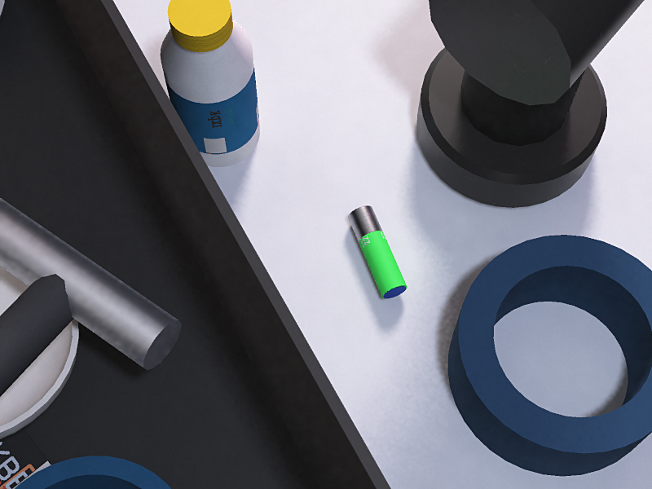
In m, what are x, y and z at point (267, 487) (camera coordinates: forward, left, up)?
(0.533, 0.028, -0.119)

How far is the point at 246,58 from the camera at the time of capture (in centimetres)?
54.1

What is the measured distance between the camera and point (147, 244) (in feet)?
1.924

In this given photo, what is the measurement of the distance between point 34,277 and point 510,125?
0.813 feet

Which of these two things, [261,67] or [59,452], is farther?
[261,67]

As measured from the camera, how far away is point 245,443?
0.542 m

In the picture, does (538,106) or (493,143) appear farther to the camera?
(493,143)

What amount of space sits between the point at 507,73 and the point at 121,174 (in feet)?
0.741

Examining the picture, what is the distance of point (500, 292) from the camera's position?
20.76 inches

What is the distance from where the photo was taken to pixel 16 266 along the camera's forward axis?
19.92 inches

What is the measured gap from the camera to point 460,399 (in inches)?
21.29

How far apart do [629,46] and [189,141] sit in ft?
1.084

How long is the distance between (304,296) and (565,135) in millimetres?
162

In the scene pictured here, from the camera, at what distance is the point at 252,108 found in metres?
0.578

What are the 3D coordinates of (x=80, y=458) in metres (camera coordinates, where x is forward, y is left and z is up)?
(0.507, 0.114, -0.099)

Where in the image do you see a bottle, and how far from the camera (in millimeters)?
[212,79], 533 millimeters

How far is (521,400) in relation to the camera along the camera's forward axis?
19.89 inches

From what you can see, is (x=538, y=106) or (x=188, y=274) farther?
(x=188, y=274)
